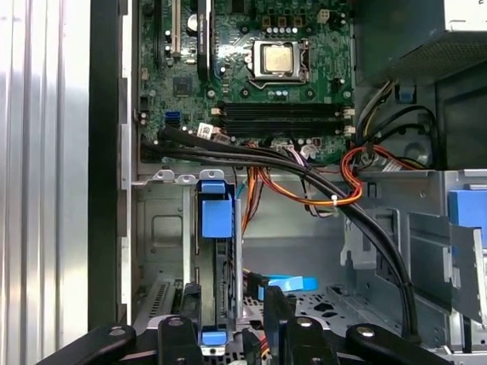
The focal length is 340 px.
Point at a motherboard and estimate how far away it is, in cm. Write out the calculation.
Pixel: (245, 34)
Edges: (140, 58), (350, 59)
Span in pixels = √((350 - 140)² + (59 - 58)²) = 210 px
True span ≈ 24.3 cm
Distance = focal length × true span / span in pixels = 340 × 24.3 / 210 = 39.3 cm
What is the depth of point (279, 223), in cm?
39.6
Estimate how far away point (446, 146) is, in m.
0.384
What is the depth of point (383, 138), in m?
0.395
